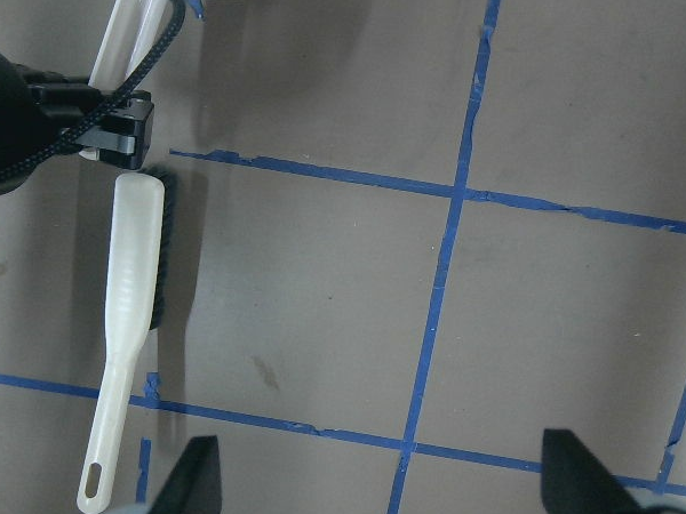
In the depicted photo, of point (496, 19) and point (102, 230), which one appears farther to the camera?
point (102, 230)

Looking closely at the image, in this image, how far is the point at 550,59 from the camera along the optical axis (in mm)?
431

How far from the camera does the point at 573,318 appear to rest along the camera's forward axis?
47.0cm

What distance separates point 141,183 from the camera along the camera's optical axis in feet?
1.326

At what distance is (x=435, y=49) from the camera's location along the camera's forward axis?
43.3 cm

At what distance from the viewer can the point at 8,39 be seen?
0.445 meters

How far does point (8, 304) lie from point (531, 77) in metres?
0.504

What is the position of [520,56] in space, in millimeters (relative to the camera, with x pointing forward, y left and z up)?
(431, -144, 163)

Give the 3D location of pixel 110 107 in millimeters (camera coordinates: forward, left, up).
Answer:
(293, 129, 83)

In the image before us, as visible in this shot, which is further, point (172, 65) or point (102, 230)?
point (102, 230)

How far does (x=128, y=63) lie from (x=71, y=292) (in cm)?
22.3

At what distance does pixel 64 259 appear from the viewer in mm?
478

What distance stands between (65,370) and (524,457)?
436 millimetres

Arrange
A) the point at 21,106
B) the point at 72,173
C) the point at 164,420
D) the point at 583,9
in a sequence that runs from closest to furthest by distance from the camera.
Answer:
1. the point at 21,106
2. the point at 583,9
3. the point at 72,173
4. the point at 164,420

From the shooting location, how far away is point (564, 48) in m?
0.429

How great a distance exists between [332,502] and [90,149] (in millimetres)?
390

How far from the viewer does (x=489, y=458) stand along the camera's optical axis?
19.59 inches

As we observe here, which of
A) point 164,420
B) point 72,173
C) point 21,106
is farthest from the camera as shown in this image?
point 164,420

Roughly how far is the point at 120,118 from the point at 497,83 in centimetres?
29.7

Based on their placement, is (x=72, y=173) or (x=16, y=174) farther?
(x=72, y=173)

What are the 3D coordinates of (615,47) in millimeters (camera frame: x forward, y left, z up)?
(427, -219, 169)

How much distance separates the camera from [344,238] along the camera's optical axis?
0.465 m

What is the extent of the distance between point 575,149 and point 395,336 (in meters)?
0.221
